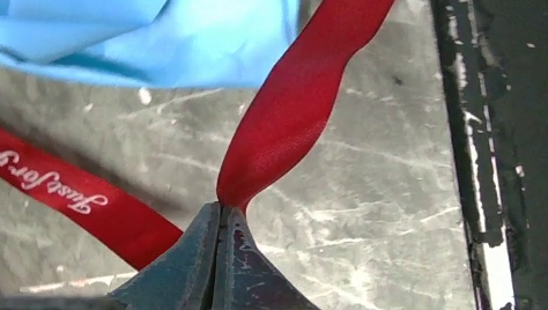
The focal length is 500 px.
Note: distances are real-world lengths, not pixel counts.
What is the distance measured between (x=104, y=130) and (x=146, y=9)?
66 mm

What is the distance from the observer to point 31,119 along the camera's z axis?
0.24 metres

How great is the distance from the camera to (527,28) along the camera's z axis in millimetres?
218

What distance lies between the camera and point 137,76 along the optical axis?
0.21 metres

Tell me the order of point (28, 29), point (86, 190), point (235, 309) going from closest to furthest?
point (235, 309), point (28, 29), point (86, 190)

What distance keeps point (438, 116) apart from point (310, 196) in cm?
6.7

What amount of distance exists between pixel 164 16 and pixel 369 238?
13.3 cm

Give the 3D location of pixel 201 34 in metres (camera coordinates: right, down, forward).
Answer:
(-0.031, -0.051, 0.210)

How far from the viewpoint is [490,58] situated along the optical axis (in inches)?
8.69

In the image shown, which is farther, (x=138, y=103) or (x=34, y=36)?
(x=138, y=103)

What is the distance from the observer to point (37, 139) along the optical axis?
0.786ft

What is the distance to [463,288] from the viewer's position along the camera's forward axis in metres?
0.23

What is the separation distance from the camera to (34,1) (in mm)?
192

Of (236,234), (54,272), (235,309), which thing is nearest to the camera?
(235,309)

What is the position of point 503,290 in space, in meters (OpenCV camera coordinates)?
(0.102, 0.061, 0.228)

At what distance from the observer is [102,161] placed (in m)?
0.24

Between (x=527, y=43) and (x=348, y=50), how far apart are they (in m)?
0.08

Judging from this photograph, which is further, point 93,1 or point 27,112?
point 27,112

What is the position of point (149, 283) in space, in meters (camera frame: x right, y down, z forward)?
(-0.022, 0.023, 0.086)

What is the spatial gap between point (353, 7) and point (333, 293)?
0.13 meters

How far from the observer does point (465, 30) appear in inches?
8.70

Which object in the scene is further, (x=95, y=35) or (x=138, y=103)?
(x=138, y=103)

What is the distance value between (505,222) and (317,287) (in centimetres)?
8.8
